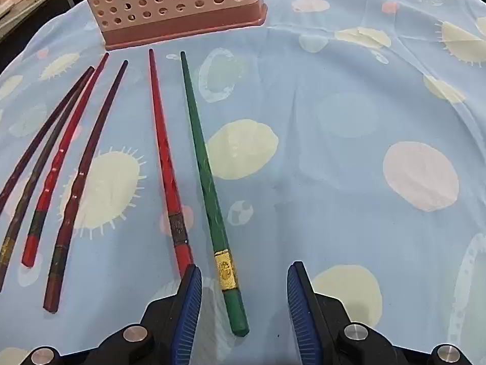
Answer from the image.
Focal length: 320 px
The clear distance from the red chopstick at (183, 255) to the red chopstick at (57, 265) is 1.4 centimetres.
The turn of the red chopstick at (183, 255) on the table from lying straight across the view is 78 deg.
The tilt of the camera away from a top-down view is 37 deg.
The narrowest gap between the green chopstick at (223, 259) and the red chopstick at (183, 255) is 1.1 centimetres.
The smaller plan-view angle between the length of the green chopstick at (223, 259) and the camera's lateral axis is 78 deg.
